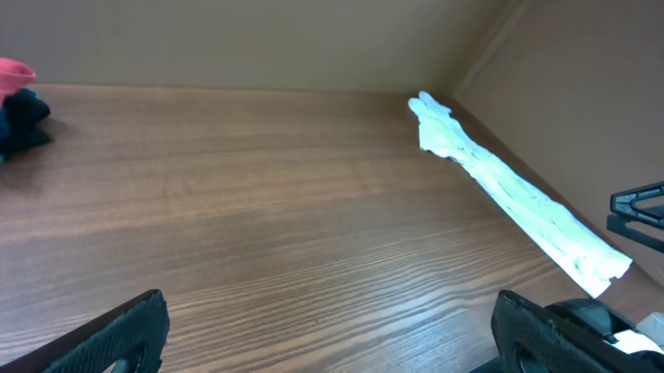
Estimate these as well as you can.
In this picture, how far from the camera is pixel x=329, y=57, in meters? 0.845 m
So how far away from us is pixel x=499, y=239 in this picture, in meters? 0.695 m
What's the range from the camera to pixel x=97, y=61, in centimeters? 63.7 cm
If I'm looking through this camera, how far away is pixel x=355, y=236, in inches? 23.2 in
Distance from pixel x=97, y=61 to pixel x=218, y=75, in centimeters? 22.8 cm
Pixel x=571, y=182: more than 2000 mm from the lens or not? no
